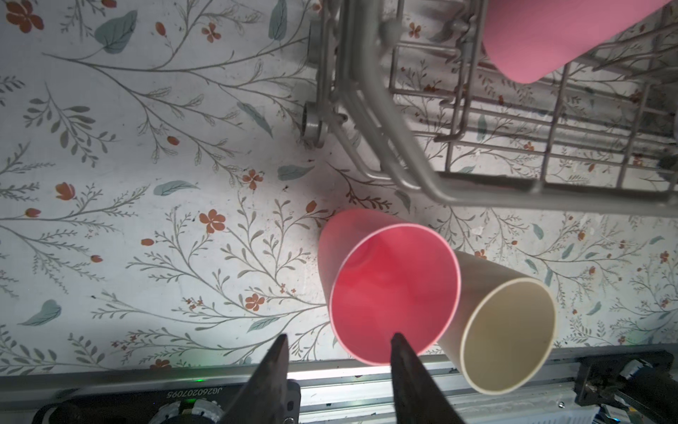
Which side of the beige plastic tumbler located at x=510, y=330, right or left in the camera view, faces away from the upright pink plastic tumbler located at x=394, y=290?
Answer:
Right.
Which half of the photo would you search to find the beige plastic tumbler located at x=510, y=330, right or left?
Answer:
Right.
Someone who gets it right says the upright pink plastic tumbler located at x=394, y=290 is on which side of the gripper in the camera view, right or left?
Answer:
Right.
